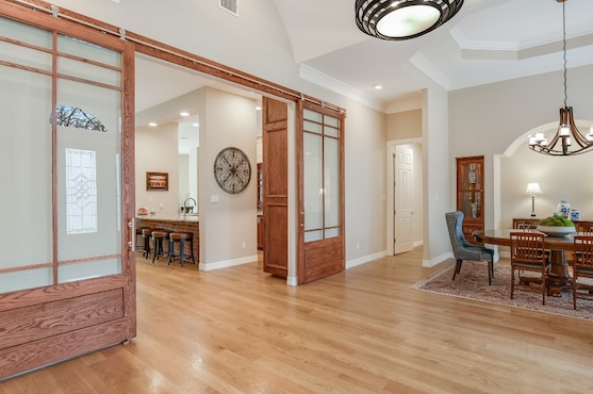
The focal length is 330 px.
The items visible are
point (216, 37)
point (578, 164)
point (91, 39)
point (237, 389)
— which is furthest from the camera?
point (578, 164)

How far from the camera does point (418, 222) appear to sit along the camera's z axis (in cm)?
896

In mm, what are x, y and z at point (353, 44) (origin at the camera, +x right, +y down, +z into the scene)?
(739, -1965, 4195)

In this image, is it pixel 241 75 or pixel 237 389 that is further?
pixel 241 75

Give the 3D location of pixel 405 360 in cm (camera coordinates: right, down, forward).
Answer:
(87, 131, 263)

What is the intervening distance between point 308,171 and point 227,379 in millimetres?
3364

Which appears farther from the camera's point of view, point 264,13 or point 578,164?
point 578,164

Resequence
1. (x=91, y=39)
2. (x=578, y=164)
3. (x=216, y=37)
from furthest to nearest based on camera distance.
(x=578, y=164)
(x=216, y=37)
(x=91, y=39)

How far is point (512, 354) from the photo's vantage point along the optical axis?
2.75 m

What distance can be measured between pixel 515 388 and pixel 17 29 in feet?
14.2

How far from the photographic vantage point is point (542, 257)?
155 inches

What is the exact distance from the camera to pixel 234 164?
6.51m

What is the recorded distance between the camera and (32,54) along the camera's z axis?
7.95 ft

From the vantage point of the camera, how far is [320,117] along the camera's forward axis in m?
5.41

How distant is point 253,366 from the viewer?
2542 mm

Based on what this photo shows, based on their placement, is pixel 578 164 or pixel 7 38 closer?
pixel 7 38

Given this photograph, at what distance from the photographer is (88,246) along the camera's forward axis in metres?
2.70

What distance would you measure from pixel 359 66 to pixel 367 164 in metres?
2.18

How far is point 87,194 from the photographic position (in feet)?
8.82

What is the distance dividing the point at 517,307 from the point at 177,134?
7.94 m

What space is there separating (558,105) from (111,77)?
711 cm

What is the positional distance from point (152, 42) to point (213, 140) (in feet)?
10.2

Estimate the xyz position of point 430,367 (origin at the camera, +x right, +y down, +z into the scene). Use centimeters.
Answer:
(103, 130, 252)
